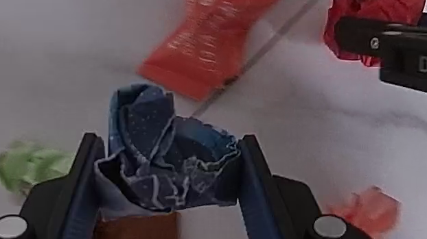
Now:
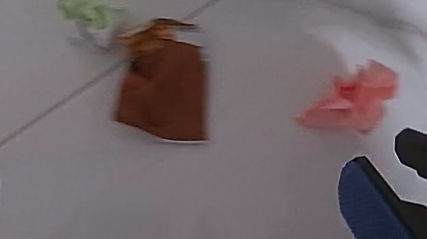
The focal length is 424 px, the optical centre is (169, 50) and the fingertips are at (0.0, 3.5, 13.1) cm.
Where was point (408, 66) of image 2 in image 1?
[407, 179]
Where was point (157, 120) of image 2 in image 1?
out of view
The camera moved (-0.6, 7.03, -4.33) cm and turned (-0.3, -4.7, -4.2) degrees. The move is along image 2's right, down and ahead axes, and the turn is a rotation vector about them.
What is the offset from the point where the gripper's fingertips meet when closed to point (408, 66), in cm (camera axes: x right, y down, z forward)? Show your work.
In image 1: (407, 179)
Lens distortion: too large to triangulate
Depth ≈ 25.1 cm
Right of the camera ≈ 15.9 cm
Down from the camera ≈ 1.1 cm
Offset = (right, down, depth) − fingertips = (15.9, 1.1, 25.1) − (0.0, 3.5, 13.1) = (15.9, -2.4, 12.0) cm
Between the fingers? no
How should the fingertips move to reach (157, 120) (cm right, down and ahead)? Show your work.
In image 1: out of view, so can't triangulate
Depth ≈ 21.4 cm
Right of the camera = (x − centre x) × depth ÷ focal length = (157 − 169) × 21.4 ÷ 424 = -0.6 cm
Down from the camera = (y − centre y) × depth ÷ focal length = (120 − 50) × 21.4 ÷ 424 = 3.5 cm
Offset = (right, down, depth) − fingertips = (-0.6, 3.5, 21.4) − (0.0, 3.5, 13.1) = (-0.6, 0.0, 8.3) cm
Between the fingers? no
